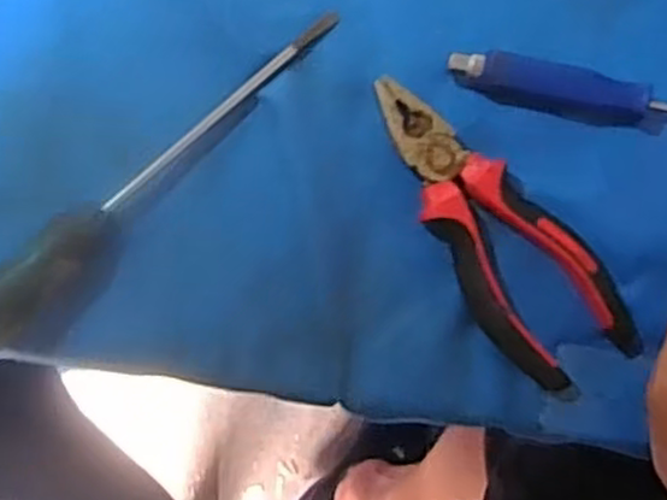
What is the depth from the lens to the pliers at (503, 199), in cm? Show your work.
Opposite edges: (385, 77), (630, 356)
Real size across the line of sight ≈ 16.9 cm
Size in the image = √((630 - 385)² + (356 - 77)²) = 371 px
Focal length ≈ 840 px
Distance from the camera = focal length × real size / size in the image = 840 × 16.9 / 371 = 38.3 cm
